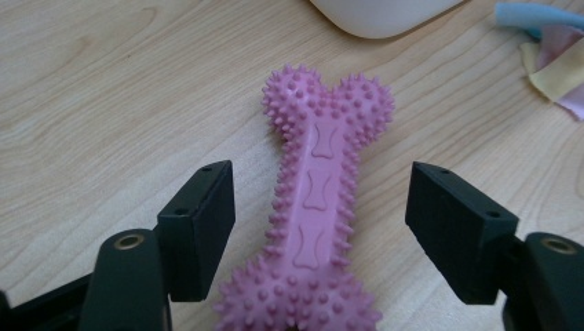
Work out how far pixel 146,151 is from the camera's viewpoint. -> Estimated at 5.7 inches.
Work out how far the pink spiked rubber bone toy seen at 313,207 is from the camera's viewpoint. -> Estimated at 3.5 inches.
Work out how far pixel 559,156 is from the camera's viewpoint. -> Estimated at 5.8 inches.
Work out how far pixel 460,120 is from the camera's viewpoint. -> Estimated at 6.1 inches.
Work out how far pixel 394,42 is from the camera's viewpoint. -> Estimated at 6.8 inches.
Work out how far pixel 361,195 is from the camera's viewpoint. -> Estimated at 5.5 inches.
